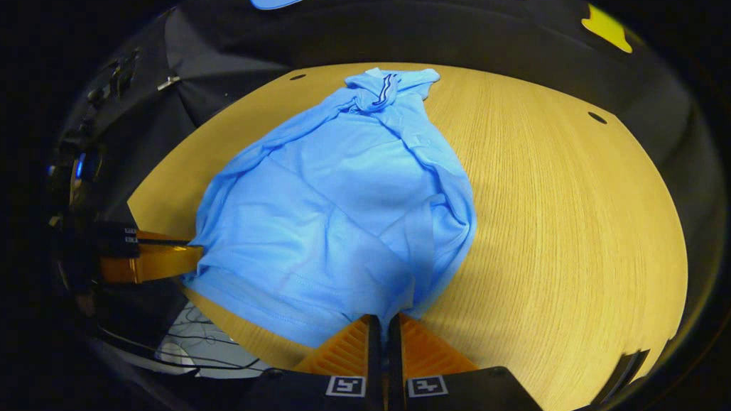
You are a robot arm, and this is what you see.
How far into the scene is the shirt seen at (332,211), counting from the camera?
about 192 millimeters
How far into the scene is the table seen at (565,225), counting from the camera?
about 154 millimeters
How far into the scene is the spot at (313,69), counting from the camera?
about 661 millimeters
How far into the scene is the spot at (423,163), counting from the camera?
about 219 millimeters
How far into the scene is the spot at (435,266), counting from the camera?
about 149 millimeters
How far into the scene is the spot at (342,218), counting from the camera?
about 185 millimeters
